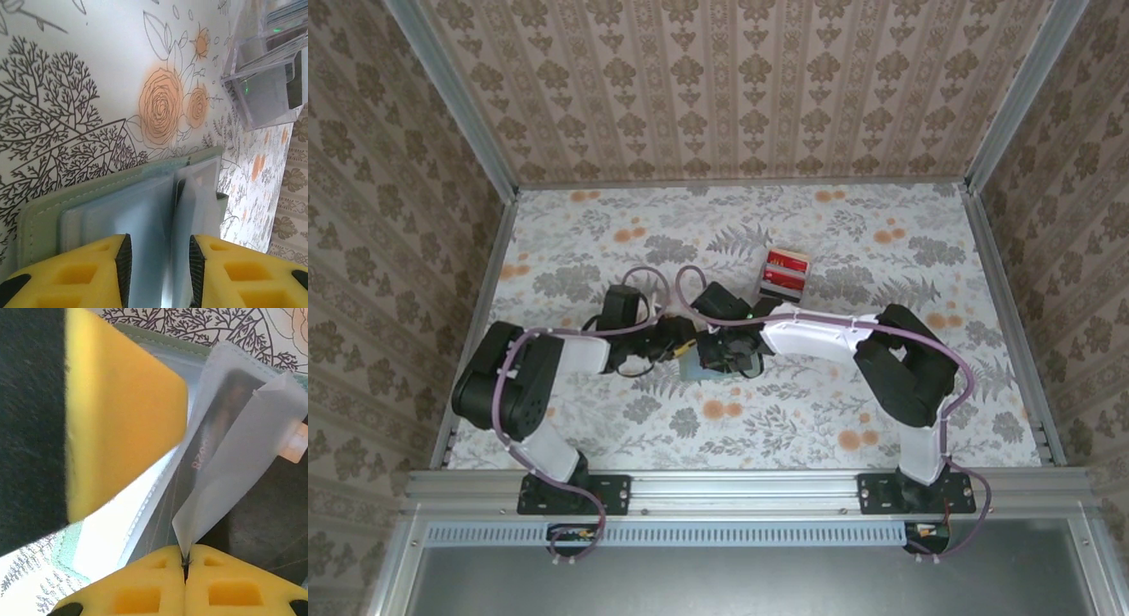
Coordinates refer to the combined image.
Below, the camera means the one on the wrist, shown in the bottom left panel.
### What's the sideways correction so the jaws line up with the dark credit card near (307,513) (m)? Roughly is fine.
Right 0.04m

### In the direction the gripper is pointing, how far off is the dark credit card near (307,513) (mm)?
19mm

